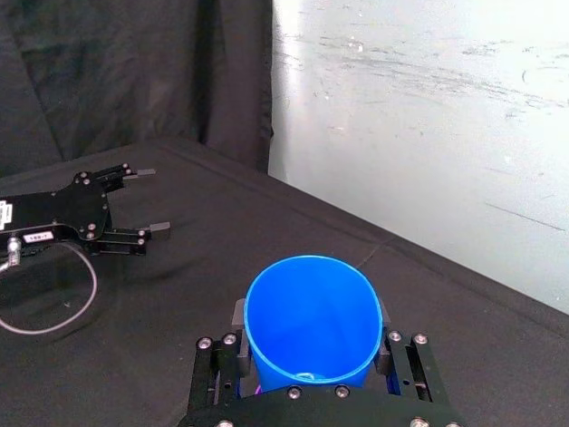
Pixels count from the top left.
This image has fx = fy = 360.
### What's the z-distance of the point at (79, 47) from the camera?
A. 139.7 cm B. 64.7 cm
B. 64.7 cm

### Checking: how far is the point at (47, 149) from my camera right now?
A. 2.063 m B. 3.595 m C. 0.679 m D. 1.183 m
C. 0.679 m

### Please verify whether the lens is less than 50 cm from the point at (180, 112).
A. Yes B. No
B. No

